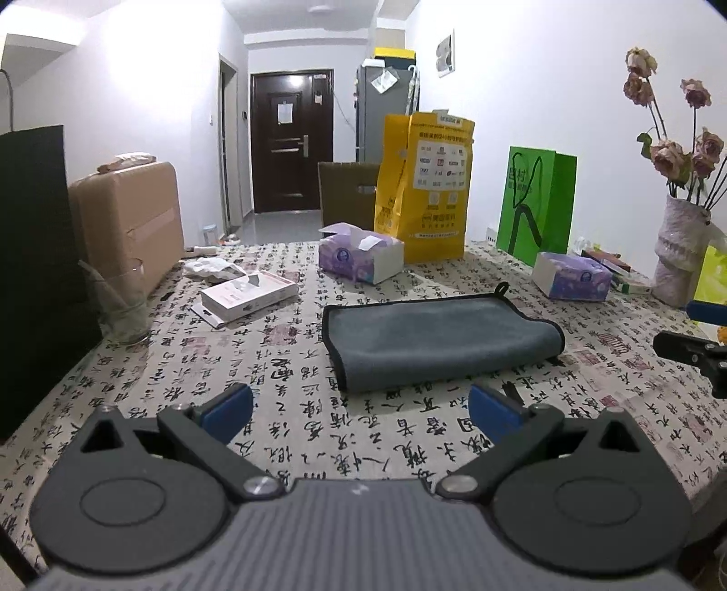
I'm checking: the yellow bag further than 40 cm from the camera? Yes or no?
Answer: Yes.
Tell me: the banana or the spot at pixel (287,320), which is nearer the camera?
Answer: Banana not found.
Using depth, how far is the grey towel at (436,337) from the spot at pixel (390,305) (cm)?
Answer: 10.9 cm.
